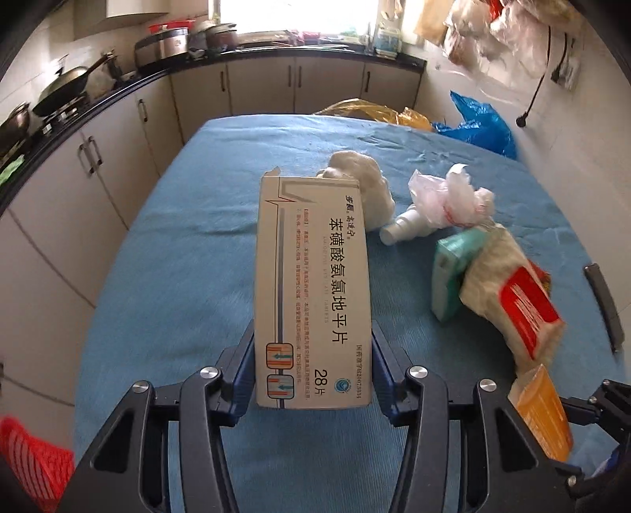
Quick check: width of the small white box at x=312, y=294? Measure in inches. Approx. 1.9 inches
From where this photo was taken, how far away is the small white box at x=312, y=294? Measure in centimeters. Approx. 10.1 centimeters
